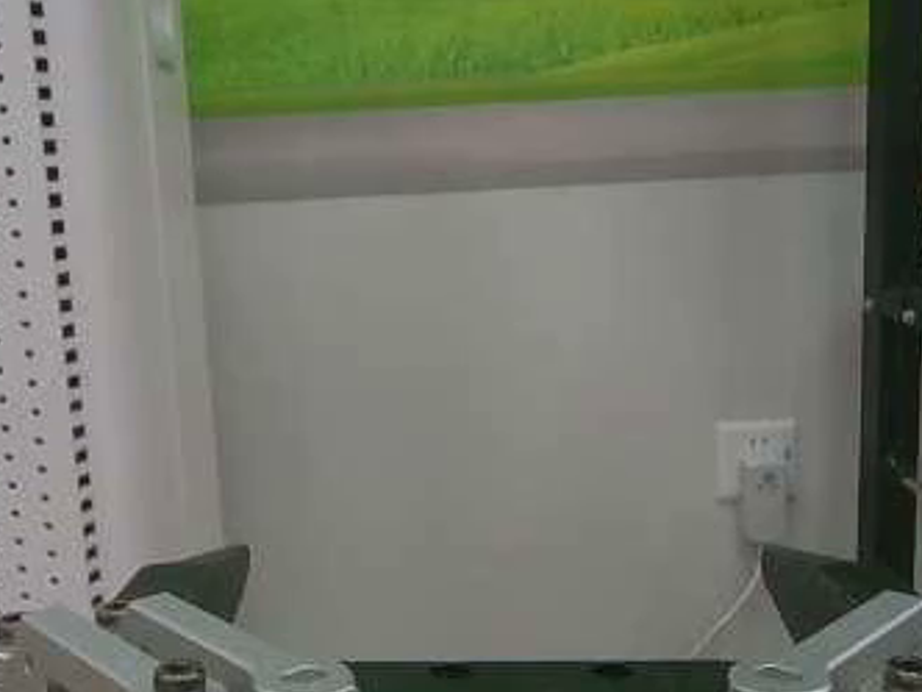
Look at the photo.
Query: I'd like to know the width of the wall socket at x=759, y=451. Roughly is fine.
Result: 3 inches
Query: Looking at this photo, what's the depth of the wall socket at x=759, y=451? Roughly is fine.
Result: 44 inches
